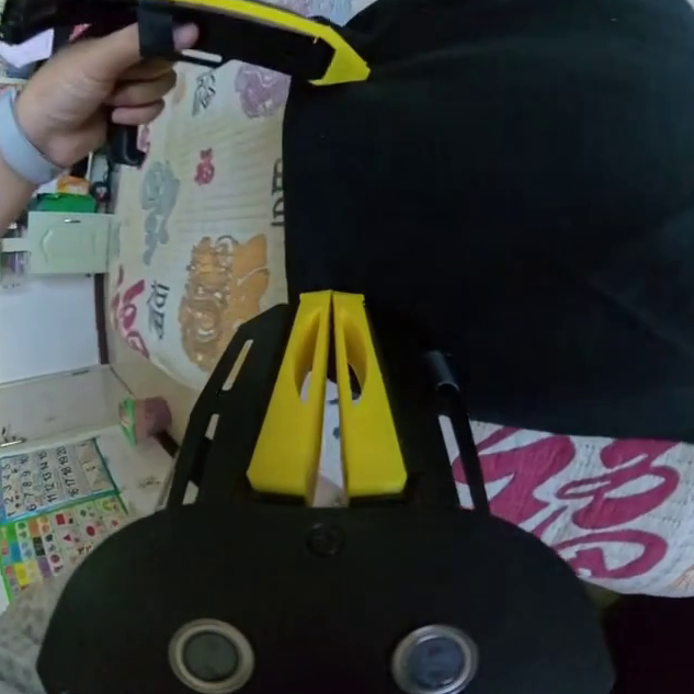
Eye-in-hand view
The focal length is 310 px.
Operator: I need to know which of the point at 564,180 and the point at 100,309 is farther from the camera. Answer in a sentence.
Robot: Checking the point at 564,180 against the point at 100,309, the farther from the camera turns out to be the point at 100,309.
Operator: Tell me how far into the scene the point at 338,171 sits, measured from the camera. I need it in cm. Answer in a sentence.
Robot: In this image, the depth of the point at 338,171 is roughly 14.7 cm.
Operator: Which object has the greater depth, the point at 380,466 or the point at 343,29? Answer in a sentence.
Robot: Comparing the point at 343,29 and the point at 380,466, the more distant object is the point at 343,29.
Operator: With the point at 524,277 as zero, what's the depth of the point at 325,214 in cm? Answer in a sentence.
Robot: The camera's distance to the point at 325,214 is greater than its distance to the point at 524,277 by 4.6 cm.
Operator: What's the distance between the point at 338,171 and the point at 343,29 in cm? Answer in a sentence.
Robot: The point at 338,171 and the point at 343,29 sit about 9.2 cm from each other.
